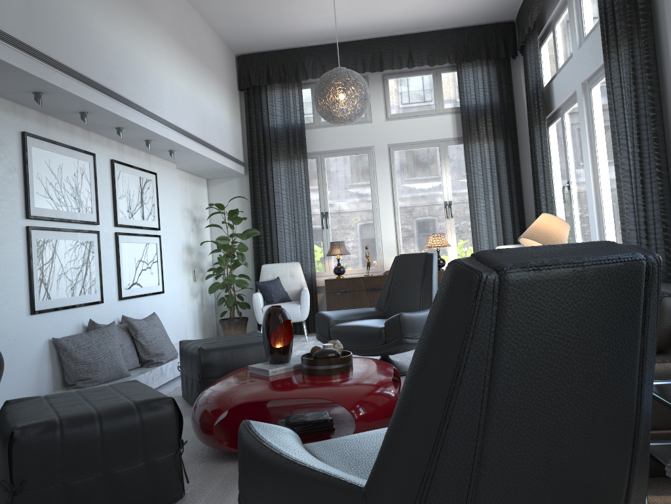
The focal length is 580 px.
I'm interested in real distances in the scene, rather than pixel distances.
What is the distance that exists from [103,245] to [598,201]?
12.6 feet

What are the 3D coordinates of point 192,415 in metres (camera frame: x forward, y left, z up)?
(2.54, 0.62, -0.82)

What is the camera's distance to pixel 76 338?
366 centimetres

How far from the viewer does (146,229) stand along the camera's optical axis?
4984mm

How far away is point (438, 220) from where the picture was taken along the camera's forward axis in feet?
21.7

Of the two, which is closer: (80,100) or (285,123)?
(80,100)

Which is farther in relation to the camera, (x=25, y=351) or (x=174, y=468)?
(x=25, y=351)

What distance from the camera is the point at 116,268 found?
4442mm

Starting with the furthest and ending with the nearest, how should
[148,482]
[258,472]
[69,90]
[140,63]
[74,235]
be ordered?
[140,63], [74,235], [69,90], [148,482], [258,472]

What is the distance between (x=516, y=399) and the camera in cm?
86

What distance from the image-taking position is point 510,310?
2.73 feet

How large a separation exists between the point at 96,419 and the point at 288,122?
5122 mm

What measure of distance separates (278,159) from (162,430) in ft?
16.2

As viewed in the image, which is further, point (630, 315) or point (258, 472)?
point (258, 472)

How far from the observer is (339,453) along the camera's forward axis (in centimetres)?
137

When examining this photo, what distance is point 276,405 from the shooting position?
3.22 meters

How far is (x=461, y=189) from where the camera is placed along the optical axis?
659 centimetres

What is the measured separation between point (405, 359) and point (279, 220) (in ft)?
8.94

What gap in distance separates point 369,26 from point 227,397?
4.89 meters

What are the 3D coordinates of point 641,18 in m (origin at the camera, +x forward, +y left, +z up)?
(3.31, -1.75, 1.20)

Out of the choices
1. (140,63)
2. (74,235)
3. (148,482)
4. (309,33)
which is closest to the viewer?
(148,482)

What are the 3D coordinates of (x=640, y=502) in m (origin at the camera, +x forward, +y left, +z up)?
(1.07, -0.56, -0.50)

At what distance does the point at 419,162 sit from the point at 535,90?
148 centimetres
